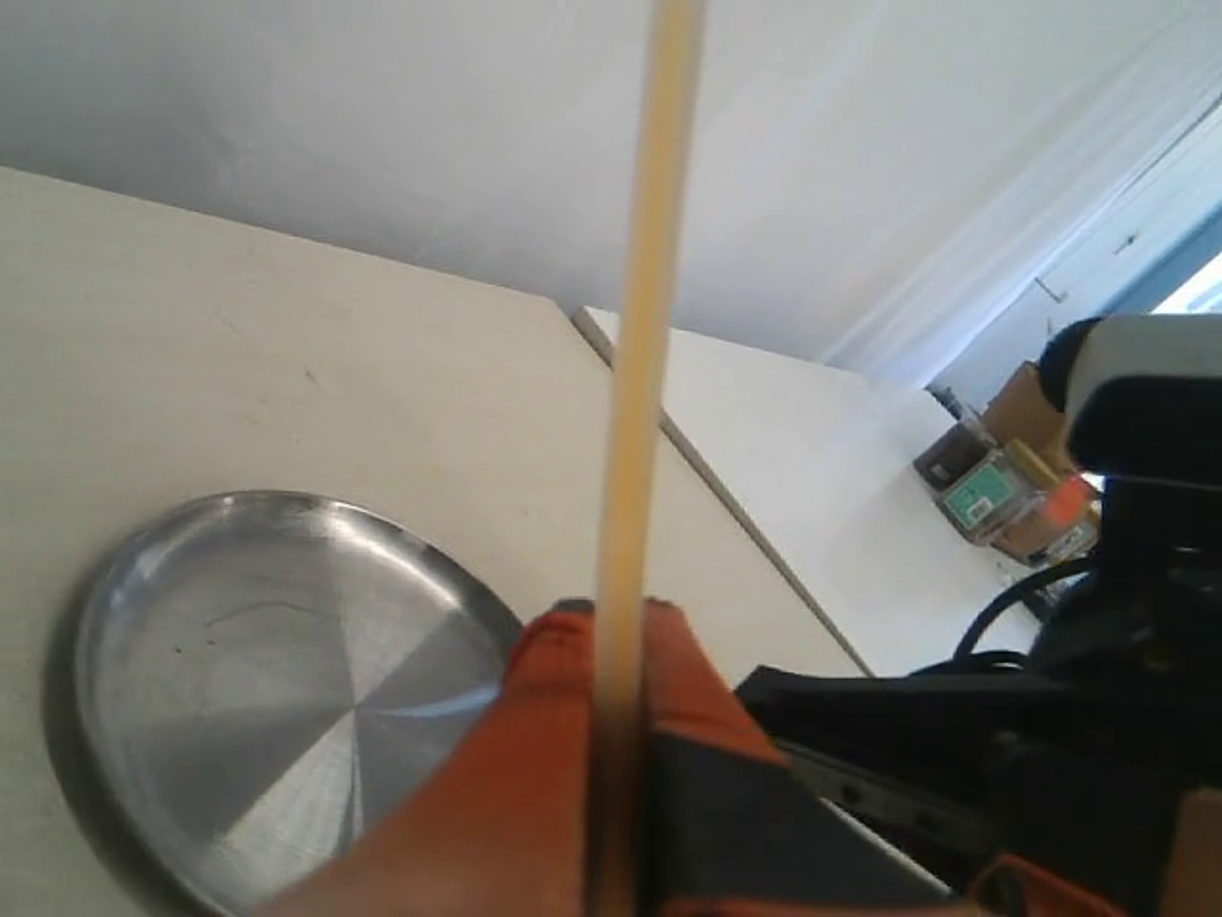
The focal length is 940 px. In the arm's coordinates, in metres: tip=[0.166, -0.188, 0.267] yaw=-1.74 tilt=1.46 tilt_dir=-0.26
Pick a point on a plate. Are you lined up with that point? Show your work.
Plate: pixel (230, 633)
Where the gripper would land, going straight down: below the picture
Offset right in the picture ≈ -0.004 m
Offset up in the picture ≈ 0.248 m
Picture right, in the arm's axes = (cos(yaw), sin(yaw)) = (cos(-1.74), sin(-1.74)) = (-0.168, -0.986)
Picture up, in the arm's axes = (-sin(yaw), cos(yaw)) = (0.986, -0.168)
Move = offset right · picture right + offset up · picture up = -0.004 · (-0.168, -0.986) + 0.248 · (0.986, -0.168) = (0.245, -0.038) m
Target = tip + move = (0.166, -0.188) + (0.245, -0.038) = (0.411, -0.226) m
Distance to move = √(0.245² + (-0.038)²) = 0.248 m
Lined up (within 0.02 m)? 0.248 ≥ 0.02, so no
